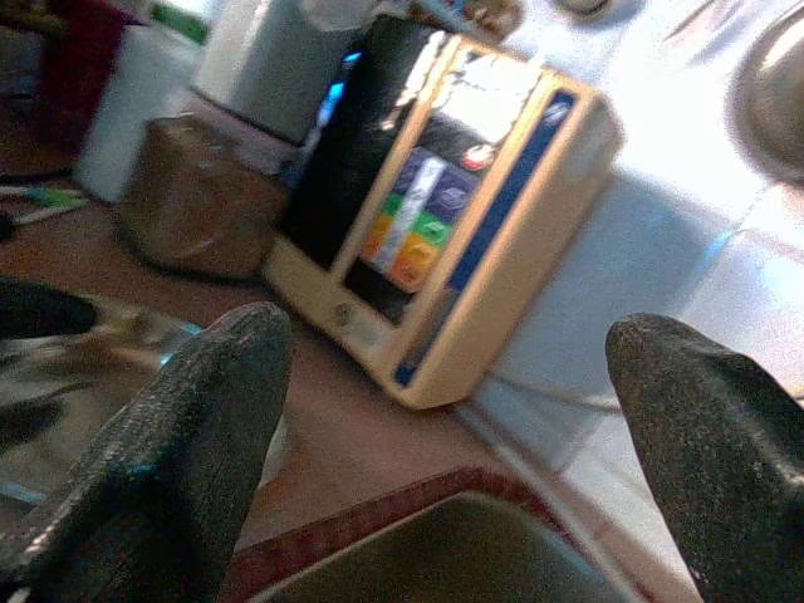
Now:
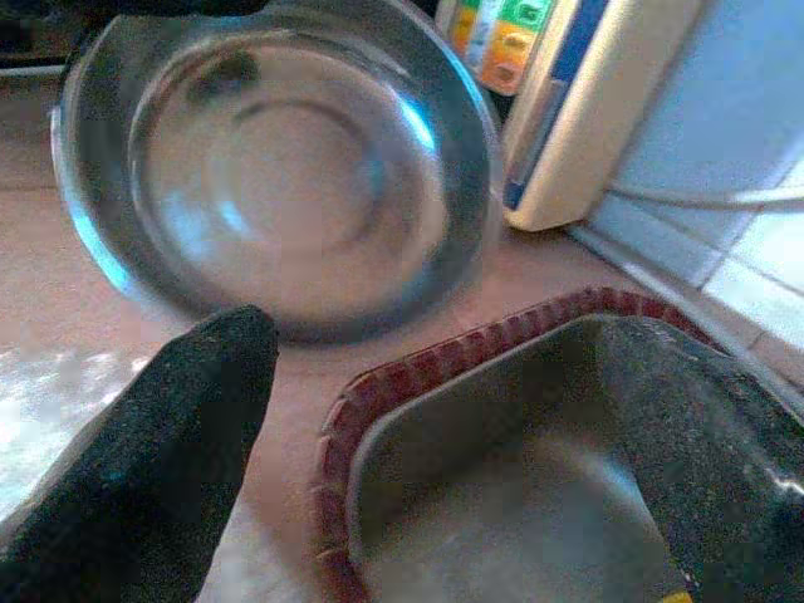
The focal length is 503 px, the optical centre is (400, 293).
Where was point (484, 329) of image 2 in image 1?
[359, 508]
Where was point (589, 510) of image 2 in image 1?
out of view
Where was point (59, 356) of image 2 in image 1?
out of view
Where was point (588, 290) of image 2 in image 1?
[462, 470]
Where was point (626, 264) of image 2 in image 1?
[499, 444]
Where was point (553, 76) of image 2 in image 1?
[448, 282]
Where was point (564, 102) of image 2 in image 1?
[455, 306]
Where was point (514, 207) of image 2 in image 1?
[405, 385]
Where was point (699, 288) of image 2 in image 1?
[558, 472]
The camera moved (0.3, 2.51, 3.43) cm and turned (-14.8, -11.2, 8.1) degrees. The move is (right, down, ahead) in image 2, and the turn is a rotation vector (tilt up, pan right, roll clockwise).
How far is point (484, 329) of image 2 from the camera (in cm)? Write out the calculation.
Same point in image 1: (359, 508)
Lens distortion: small
Corrected for the turn = (359, 508) rotated by (14.8, 11.2, -8.1) degrees = (477, 364)
Disparity in y = 364 − 329 = 35 px
Pixels from centre = 364 − 293 = 71 px
Depth = (focal length × move down − pixels from centre × move ahead) ÷ disparity = (503 × 2.51 − 71 × 3.43) ÷ 35 = (1262.53 − 243.53) ÷ 35 = 1019 ÷ 35 = 29.1 cm
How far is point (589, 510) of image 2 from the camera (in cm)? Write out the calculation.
Same point in image 1: out of view, so can't triangulate
Depth ≈ 37.5 cm
